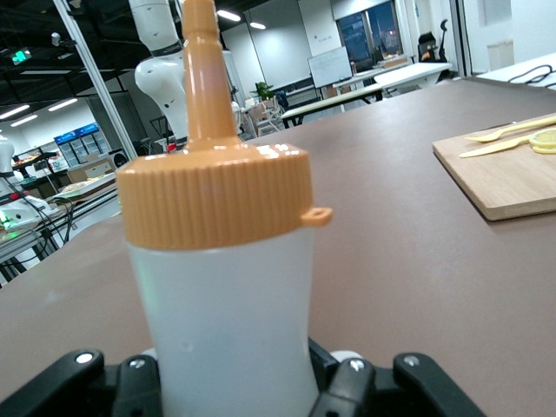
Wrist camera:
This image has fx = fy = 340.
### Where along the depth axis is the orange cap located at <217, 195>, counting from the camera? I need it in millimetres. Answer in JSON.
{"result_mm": 76}

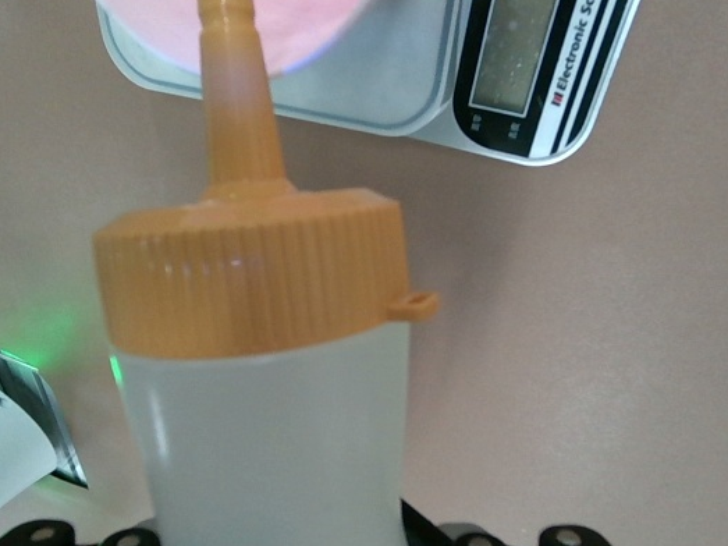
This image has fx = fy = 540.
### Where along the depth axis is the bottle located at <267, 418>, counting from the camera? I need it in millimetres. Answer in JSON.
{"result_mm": 77}

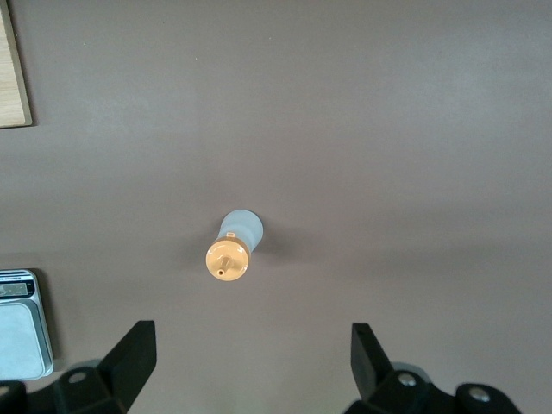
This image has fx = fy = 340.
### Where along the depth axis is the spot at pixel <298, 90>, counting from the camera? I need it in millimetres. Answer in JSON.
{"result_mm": 525}

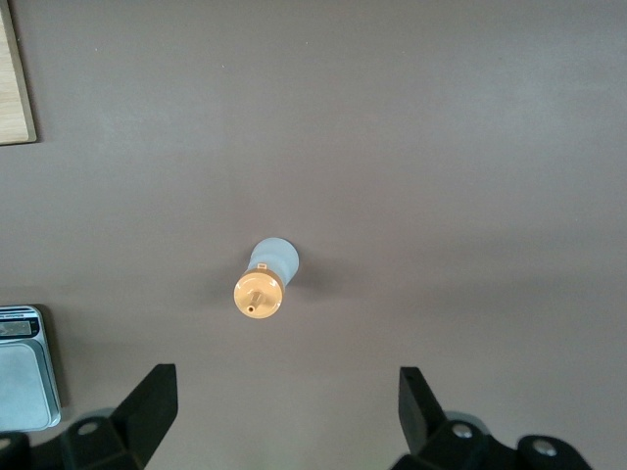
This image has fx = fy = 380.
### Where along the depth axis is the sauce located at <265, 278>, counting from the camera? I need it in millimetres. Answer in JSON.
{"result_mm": 410}

